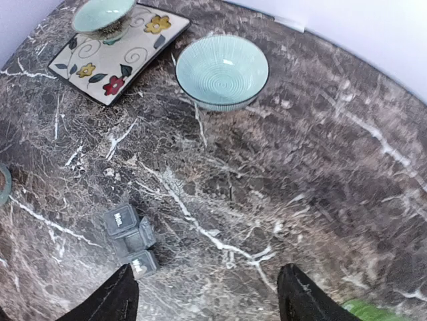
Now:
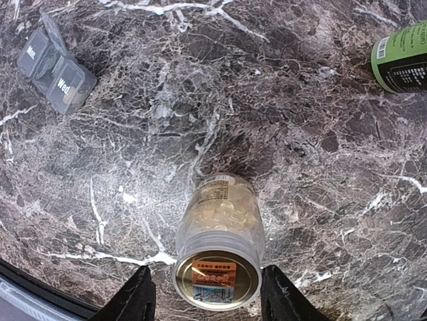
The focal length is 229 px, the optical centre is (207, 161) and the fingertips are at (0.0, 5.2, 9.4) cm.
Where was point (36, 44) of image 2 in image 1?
[125, 217]
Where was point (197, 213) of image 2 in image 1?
out of view
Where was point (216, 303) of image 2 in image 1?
out of view
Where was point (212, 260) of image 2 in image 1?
out of view
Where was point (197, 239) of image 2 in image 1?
out of view
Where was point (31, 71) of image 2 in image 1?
[113, 232]
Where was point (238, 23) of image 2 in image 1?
[263, 276]
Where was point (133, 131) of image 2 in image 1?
[170, 310]
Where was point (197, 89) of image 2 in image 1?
[220, 306]
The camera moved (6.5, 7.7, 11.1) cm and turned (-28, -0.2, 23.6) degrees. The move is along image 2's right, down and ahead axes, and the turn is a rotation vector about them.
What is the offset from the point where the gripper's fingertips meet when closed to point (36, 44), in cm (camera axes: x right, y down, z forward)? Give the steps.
Same point in image 1: (125, 217)
Lens distortion: too large to triangulate
Depth ≈ 14.4 cm
Right of the camera ≈ -15.0 cm
Down from the camera ≈ -10.2 cm
Offset = (right, down, depth) - fingertips = (-15.0, -10.2, 14.4) - (0.0, 5.2, 9.4) = (-15.0, -15.4, 5.0) cm
Is that point where the fingertips would close? no
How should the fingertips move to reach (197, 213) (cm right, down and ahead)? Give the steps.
Same point in image 1: out of view, so can't triangulate
Depth ≈ 12.0 cm
Right of the camera = (x - centre x) × depth / focal length = (197 - 207) × 12.0 / 229 = -0.5 cm
Down from the camera = (y - centre y) × depth / focal length = (213 - 161) × 12.0 / 229 = 2.7 cm
Offset = (right, down, depth) - fingertips = (-0.5, 2.7, 12.0) - (0.0, 5.2, 9.4) = (-0.5, -2.5, 2.6) cm
Is that point where the fingertips would close? no
